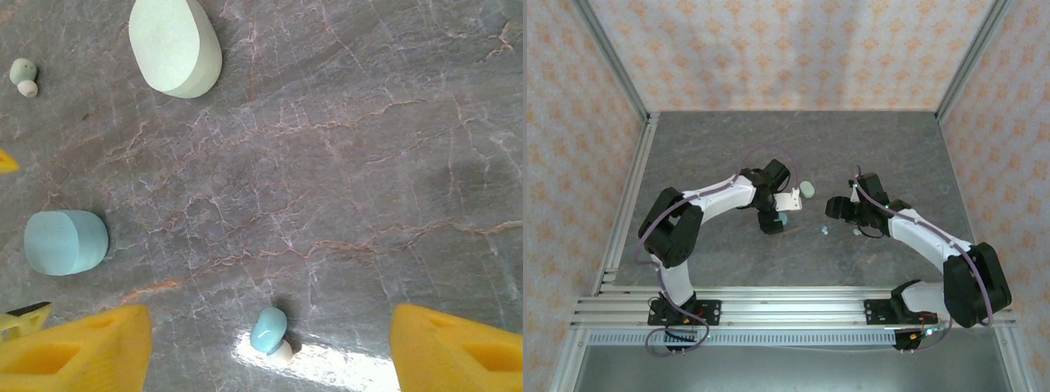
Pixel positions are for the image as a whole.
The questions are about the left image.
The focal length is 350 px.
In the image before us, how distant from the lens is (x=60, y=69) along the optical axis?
10.08 inches

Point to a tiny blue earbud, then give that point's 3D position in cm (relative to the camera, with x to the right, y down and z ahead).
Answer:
(269,332), at (0.4, 6.2, 16.0)

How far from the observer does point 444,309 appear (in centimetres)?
13.6

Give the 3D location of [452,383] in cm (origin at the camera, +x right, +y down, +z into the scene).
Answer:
(3.5, 3.4, 6.4)

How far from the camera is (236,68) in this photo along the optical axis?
0.182 m

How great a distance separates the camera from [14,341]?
72mm

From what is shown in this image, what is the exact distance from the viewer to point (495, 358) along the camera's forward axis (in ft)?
0.233

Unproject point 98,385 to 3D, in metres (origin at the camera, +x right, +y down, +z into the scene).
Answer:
(-0.031, 0.036, 0.068)

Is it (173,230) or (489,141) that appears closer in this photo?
(489,141)

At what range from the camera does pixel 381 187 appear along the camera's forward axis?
0.483 feet

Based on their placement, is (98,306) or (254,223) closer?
(254,223)

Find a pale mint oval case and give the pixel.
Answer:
[174, 38]

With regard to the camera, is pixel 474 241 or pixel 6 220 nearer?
pixel 474 241

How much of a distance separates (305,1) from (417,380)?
157 millimetres

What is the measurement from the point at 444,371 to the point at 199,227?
14.7 centimetres

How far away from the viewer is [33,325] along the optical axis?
0.205 meters

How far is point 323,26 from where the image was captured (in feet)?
0.518

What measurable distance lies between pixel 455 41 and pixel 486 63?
0.048 feet

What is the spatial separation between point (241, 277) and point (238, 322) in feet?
0.079

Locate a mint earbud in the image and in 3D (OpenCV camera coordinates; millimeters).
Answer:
[20,72], at (-177, -91, 260)
